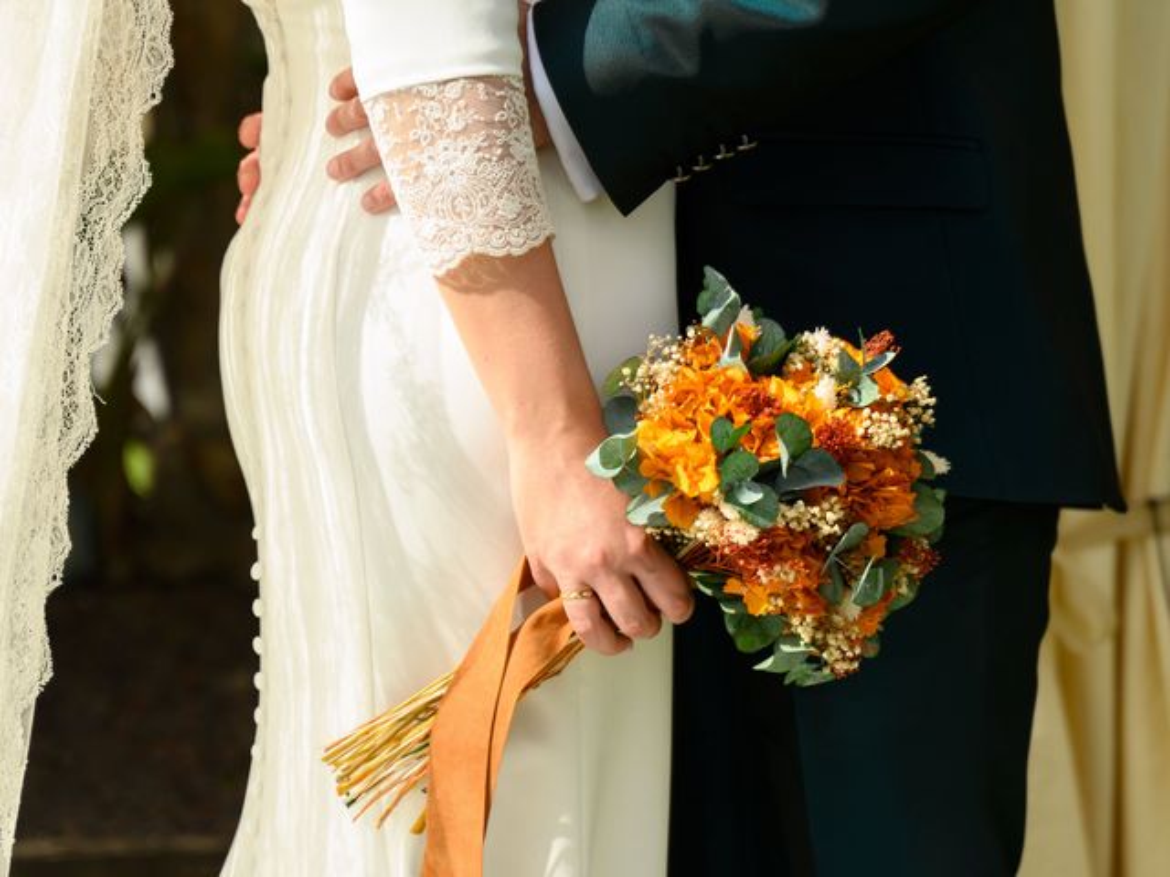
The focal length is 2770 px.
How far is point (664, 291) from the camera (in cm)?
164.7
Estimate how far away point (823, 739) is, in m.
1.707
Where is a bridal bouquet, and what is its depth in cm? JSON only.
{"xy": [726, 510], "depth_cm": 150.2}
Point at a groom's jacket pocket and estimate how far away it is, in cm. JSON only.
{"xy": [858, 170], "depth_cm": 164.6}
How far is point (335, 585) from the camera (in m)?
1.657
